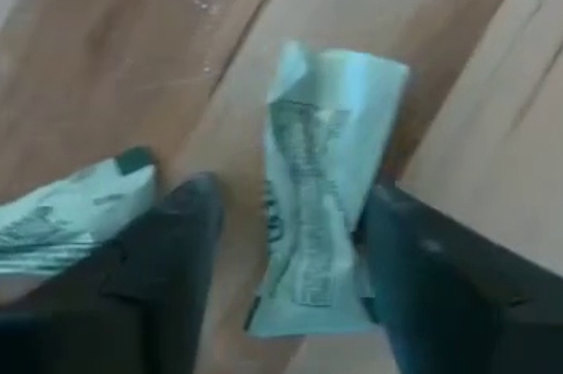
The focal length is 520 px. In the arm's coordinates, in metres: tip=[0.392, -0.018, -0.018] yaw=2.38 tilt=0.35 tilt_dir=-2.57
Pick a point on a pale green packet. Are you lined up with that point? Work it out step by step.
Pale green packet: at (335, 91)
Where the gripper would land: (293, 206)
Error right in the picture ~ 0.003 m
Error up in the picture ~ 0.023 m
Picture right, in the arm's axes = (cos(yaw), sin(yaw)) = (cos(2.38), sin(2.38)) = (-0.724, 0.690)
Picture up, in the arm's axes = (-sin(yaw), cos(yaw)) = (-0.690, -0.724)
Move = error right * picture right + error up * picture up = 0.003 * (-0.724, 0.690) + 0.023 * (-0.690, -0.724) = (-0.018, -0.015) m
New position = tip + move = (0.392, -0.018) + (-0.018, -0.015) = (0.374, -0.033) m
Length of the move = sqrt((-0.018)**2 + (-0.015)**2) = 0.023 m
Lined up (within 0.02 m)? 0.023 >= 0.02, so no
